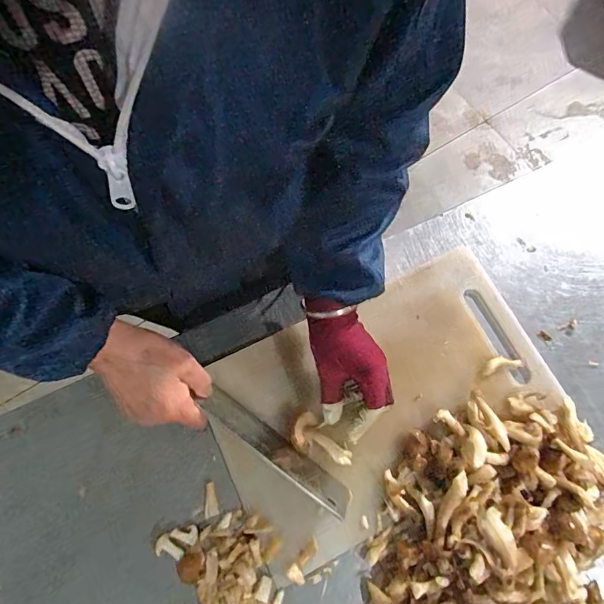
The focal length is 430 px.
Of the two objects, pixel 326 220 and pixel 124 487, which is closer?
pixel 326 220

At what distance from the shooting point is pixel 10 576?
0.469 m

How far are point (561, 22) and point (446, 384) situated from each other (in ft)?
6.553

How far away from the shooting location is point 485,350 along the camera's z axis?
1.666 feet

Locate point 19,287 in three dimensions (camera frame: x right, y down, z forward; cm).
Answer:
(-20.6, -1.1, 34.1)

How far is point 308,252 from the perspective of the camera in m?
0.409

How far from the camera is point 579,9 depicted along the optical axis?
1.803m

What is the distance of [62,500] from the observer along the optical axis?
49.8 centimetres

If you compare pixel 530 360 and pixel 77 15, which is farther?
pixel 530 360

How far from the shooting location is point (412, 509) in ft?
1.471

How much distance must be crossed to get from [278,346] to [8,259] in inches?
11.10

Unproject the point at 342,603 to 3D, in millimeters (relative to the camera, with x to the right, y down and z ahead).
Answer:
(44, 311, 440)

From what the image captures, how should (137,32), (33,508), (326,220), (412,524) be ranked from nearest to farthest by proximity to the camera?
(137,32) → (326,220) → (412,524) → (33,508)

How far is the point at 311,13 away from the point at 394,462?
0.426 m

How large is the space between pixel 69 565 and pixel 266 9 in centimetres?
55.2

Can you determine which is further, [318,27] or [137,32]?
[318,27]

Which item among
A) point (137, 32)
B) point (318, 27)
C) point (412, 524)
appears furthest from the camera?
point (412, 524)

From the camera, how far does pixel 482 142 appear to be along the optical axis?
141.2 centimetres

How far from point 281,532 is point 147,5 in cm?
45.5

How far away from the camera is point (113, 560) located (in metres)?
0.478

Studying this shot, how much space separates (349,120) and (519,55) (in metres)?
1.754

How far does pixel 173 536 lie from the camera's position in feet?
1.520

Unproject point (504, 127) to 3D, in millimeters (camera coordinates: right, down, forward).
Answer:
(741, -633, 1500)
